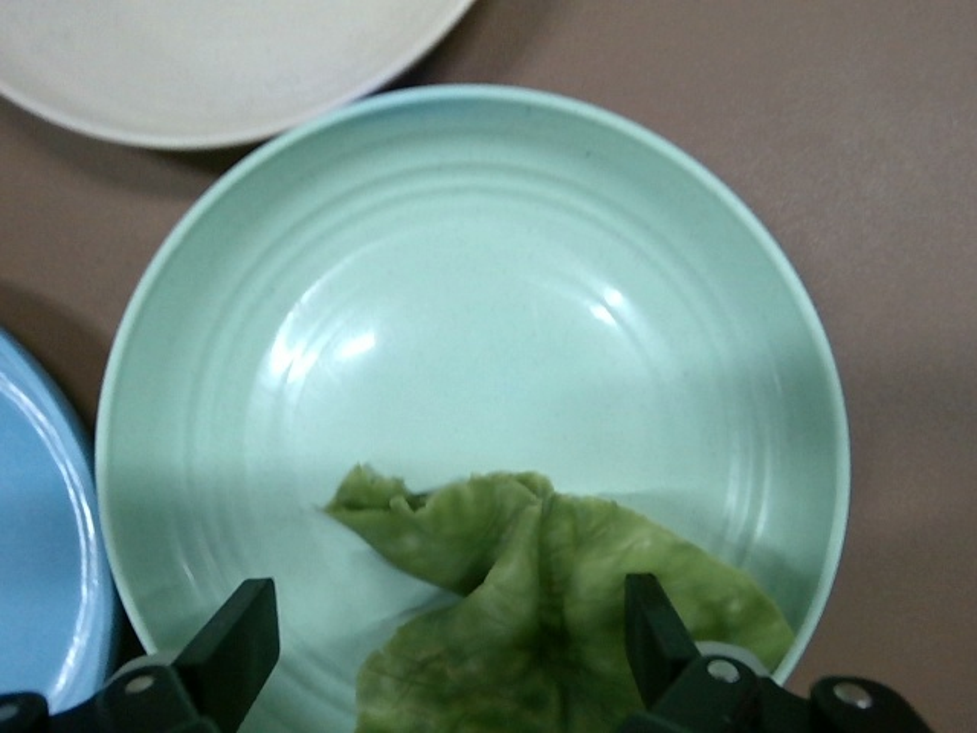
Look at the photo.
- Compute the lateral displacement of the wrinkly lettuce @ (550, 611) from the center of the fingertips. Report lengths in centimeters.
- Maybe 2.5cm right.
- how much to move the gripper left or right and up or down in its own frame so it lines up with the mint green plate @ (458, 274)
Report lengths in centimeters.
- Go 0.1cm right and 8.6cm up.
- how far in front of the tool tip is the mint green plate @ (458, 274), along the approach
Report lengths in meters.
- The mint green plate @ (458, 274): 0.017m.
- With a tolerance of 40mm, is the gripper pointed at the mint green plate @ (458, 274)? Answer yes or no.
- No.
